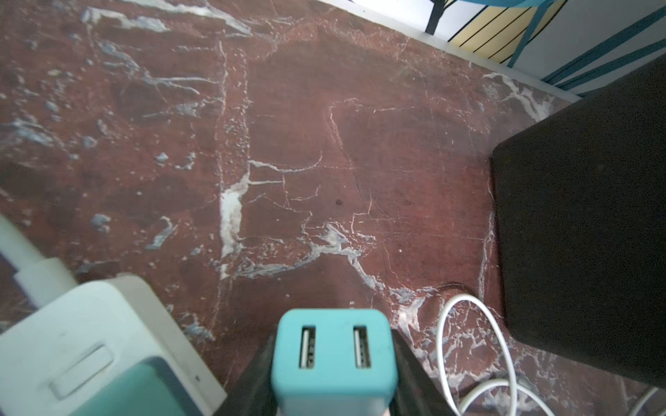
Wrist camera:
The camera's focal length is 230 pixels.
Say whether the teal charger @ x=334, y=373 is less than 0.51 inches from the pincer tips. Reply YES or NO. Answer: NO
